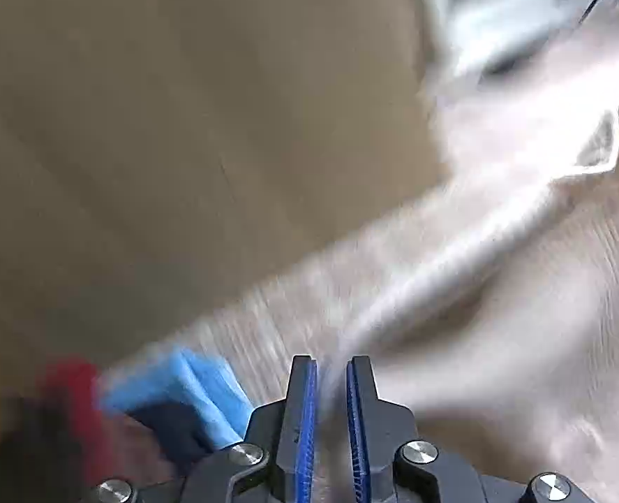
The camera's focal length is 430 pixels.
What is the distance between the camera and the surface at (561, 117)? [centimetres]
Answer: I'd say 28.6 cm.
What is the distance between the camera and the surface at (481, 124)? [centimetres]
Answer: I'd say 30.9 cm.
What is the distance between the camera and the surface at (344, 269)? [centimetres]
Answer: I'd say 29.9 cm.
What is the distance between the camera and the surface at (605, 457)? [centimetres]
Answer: I'd say 16.7 cm.
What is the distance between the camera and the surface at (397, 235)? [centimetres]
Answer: I'd say 29.6 cm.
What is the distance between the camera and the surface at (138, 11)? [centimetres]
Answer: I'd say 14.6 cm.
